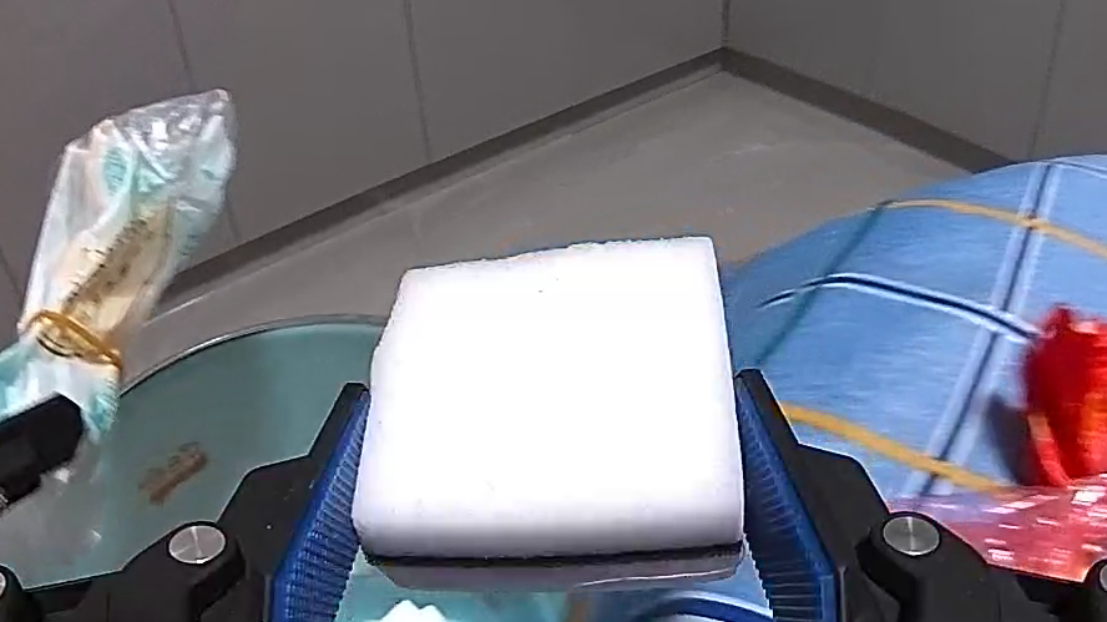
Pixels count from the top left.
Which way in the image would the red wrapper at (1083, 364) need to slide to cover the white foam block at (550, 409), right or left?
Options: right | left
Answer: left
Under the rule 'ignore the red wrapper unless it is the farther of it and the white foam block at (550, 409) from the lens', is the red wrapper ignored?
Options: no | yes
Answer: no
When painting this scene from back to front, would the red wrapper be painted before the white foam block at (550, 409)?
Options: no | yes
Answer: yes
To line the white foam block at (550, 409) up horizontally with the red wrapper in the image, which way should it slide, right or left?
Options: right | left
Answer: right
